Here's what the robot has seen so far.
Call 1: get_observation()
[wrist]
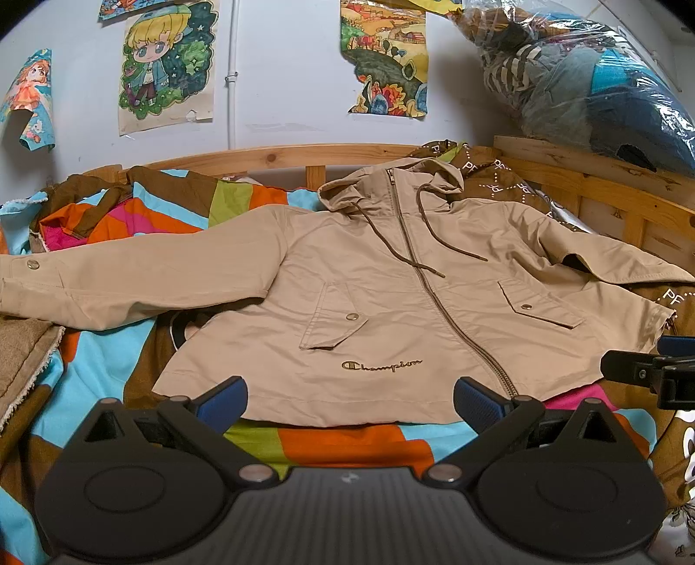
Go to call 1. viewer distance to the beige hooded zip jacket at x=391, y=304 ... 42.7 cm
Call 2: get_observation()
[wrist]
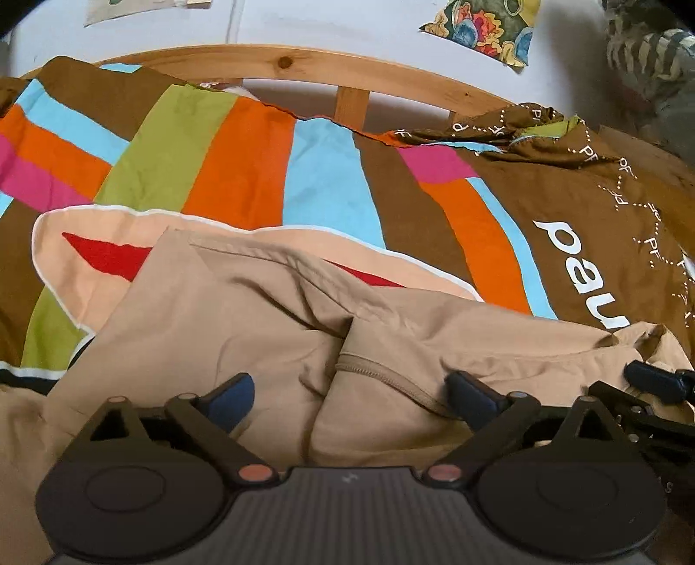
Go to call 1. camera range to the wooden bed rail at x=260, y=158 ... 68.0 cm
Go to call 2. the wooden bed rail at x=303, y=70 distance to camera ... 36.6 cm
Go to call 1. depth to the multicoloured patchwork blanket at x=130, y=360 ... 23.9 cm
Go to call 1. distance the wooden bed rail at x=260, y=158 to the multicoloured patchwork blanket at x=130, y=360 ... 58.7 cm
